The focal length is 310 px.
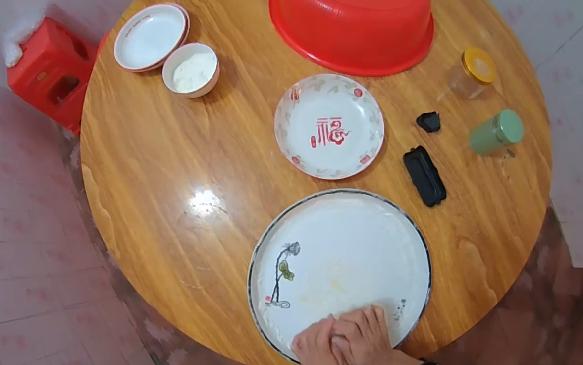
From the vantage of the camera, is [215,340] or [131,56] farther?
[131,56]

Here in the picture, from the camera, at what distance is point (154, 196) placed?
583mm

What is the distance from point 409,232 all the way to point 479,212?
7.80 inches

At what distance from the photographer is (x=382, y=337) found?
1.401 ft

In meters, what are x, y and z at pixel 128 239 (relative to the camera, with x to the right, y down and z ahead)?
(-0.347, 0.118, 0.577)

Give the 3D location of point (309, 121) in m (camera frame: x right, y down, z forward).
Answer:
(0.036, -0.119, 0.585)

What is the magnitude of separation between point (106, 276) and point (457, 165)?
5.057 ft

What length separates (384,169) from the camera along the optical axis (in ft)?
1.896

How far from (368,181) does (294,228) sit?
168 mm

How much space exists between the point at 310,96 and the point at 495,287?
0.587 m

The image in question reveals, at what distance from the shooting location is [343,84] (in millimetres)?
580

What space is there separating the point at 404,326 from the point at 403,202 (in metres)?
0.241

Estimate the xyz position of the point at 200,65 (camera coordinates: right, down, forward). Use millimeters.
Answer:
(-182, -243, 578)

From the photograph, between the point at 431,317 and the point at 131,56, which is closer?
the point at 431,317

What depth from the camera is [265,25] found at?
0.631 m

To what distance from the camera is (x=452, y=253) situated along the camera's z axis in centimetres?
55.5

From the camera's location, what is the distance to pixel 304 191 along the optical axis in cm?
57.9

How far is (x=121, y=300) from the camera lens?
1.240 meters

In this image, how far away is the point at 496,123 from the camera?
479mm

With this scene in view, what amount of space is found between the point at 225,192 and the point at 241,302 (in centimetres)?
21.8
